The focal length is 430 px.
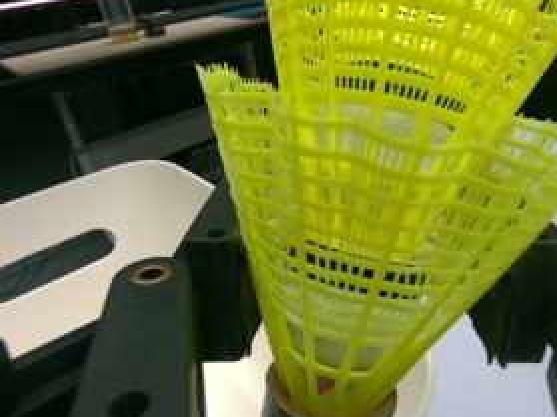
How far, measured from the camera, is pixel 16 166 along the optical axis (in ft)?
5.172

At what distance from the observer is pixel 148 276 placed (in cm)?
8.0

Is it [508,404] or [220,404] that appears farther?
[220,404]

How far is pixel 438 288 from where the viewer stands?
6.6 cm

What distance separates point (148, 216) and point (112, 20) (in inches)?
44.33

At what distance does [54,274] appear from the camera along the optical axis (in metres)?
1.705

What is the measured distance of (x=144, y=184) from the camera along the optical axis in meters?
0.312

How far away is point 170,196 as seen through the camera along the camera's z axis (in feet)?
1.014

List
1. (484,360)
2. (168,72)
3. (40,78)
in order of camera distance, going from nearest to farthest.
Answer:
1. (484,360)
2. (40,78)
3. (168,72)

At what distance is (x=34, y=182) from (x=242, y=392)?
1.586 m

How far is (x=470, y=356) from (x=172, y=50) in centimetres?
108.8

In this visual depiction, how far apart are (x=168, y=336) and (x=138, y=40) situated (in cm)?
136.1

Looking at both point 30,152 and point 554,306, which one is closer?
point 554,306

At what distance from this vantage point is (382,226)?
0.193 ft

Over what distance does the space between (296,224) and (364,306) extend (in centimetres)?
1.8

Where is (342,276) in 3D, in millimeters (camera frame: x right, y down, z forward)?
(10, 10, 66)

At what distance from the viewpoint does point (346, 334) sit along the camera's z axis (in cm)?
7.2

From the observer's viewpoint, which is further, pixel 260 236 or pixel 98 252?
pixel 98 252

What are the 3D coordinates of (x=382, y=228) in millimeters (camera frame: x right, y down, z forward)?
(14, 3, 59)

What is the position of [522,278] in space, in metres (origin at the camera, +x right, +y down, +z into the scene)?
(0.046, 0.013, 0.076)

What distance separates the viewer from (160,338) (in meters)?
0.063

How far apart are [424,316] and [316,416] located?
3.3 cm

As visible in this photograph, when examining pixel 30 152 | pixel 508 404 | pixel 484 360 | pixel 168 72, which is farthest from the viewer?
pixel 168 72
